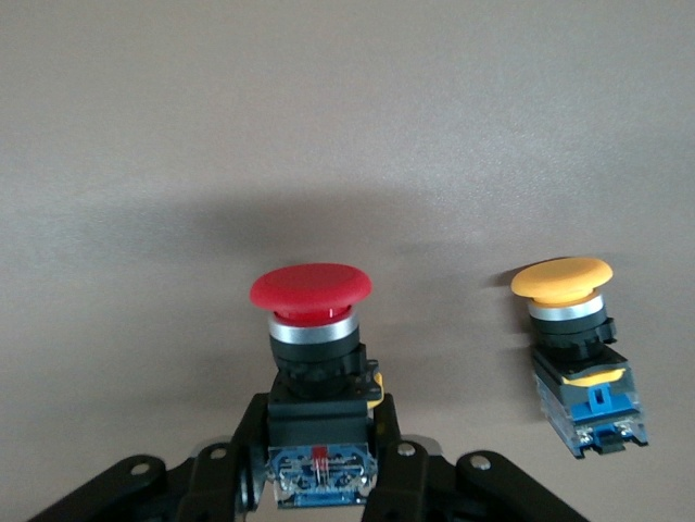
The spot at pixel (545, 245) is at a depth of 7.5 inches.
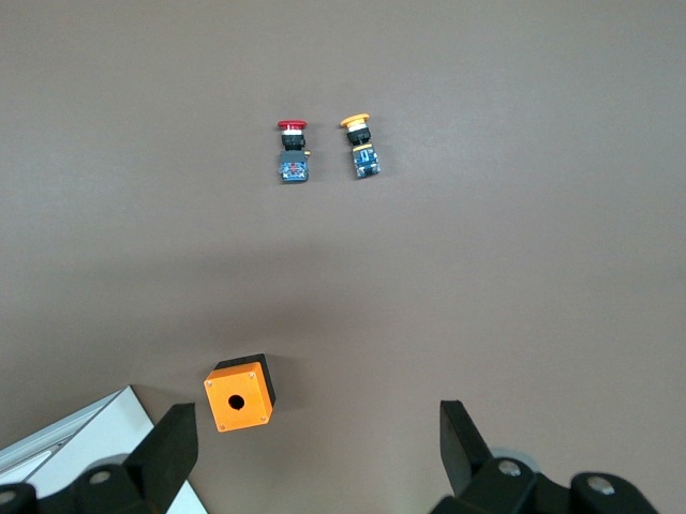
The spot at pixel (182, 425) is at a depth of 5.4 inches.
